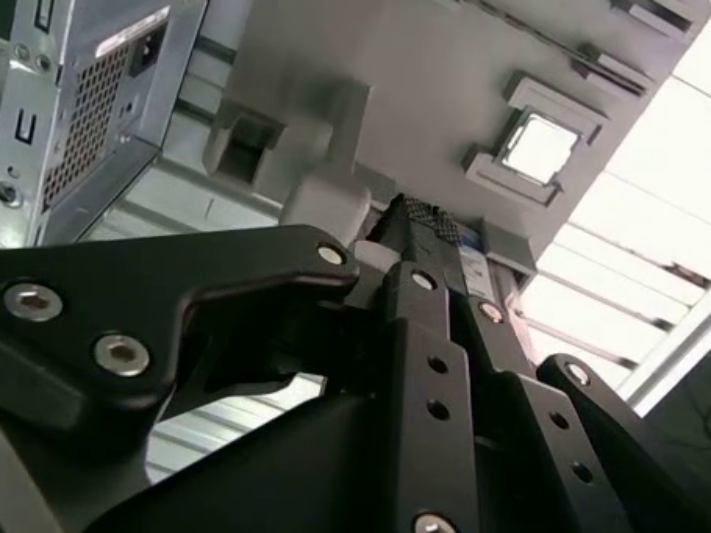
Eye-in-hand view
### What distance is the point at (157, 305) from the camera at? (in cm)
8.4 centimeters

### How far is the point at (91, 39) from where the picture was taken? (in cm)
19.5 centimeters

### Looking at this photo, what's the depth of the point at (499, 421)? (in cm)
10.2 centimeters

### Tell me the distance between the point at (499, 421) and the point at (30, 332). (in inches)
2.8 inches

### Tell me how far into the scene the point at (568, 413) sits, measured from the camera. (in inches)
4.0 inches

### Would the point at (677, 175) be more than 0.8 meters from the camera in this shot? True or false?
False

